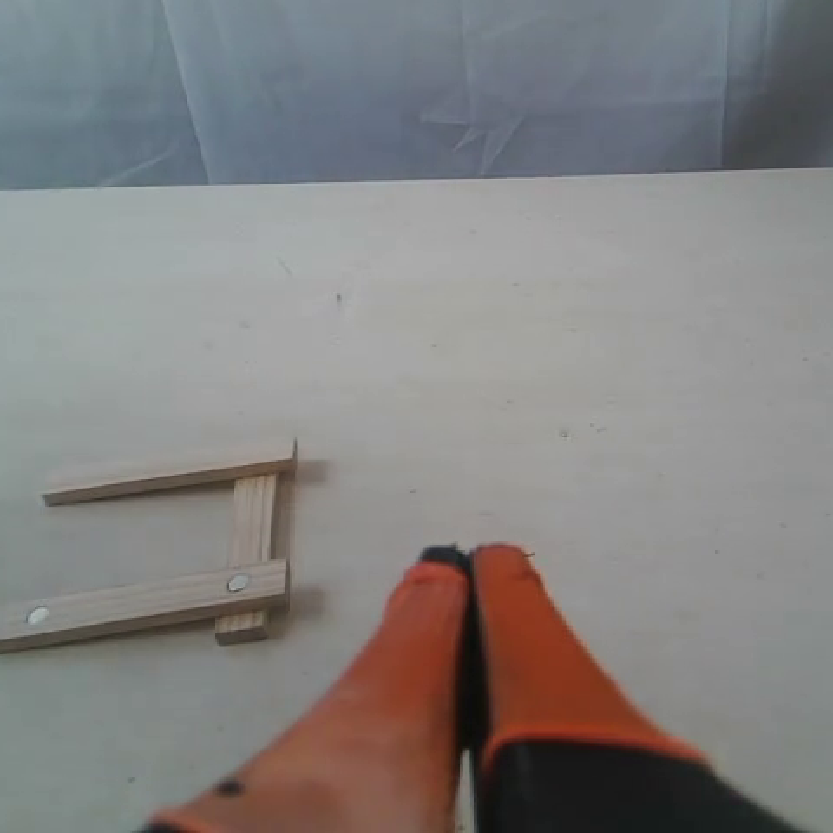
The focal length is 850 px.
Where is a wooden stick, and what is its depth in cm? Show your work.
Location: (226, 590)
Opposite edges: (132, 585), (139, 628)
Span in pixels = sqrt((139 - 132)**2 + (628 - 585)**2) = 44 px
Real span ~ 1.8 cm
Depth = focal length * real span / span in pixels = 850 * 1.8 / 44 = 34.8 cm
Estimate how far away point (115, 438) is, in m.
0.427
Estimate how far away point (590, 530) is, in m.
0.367
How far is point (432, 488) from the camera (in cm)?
39.1
